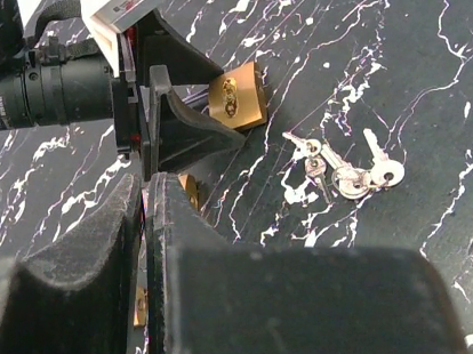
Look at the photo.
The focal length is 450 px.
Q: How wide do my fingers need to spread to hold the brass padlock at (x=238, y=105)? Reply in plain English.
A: The brass padlock at (x=238, y=105): about 47 millimeters.
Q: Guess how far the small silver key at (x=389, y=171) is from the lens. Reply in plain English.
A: The depth is 280 millimeters.
